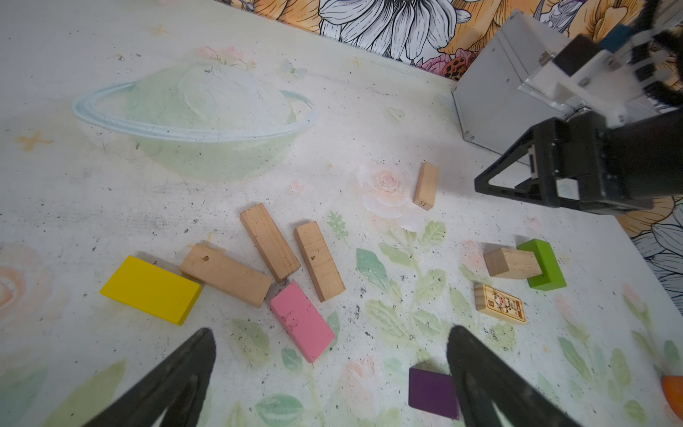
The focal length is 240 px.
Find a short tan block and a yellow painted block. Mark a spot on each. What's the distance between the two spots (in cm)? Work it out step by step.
Short tan block: at (321, 265), depth ≈ 24.3 cm
Yellow painted block: at (148, 288), depth ≈ 18.9 cm
Difference across the image ≈ 13.4 cm
Depth difference = 24.3 − 18.9 = 5.4 cm
Straight-line distance = √(difference across the image² + depth difference²) = √(13.4² + 5.4²) = 14.4 cm
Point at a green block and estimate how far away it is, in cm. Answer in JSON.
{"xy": [549, 280], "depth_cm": 31.9}
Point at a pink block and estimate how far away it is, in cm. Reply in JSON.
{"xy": [300, 317], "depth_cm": 21.4}
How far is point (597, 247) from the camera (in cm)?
44.4
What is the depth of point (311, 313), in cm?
21.8
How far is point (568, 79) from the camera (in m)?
0.218
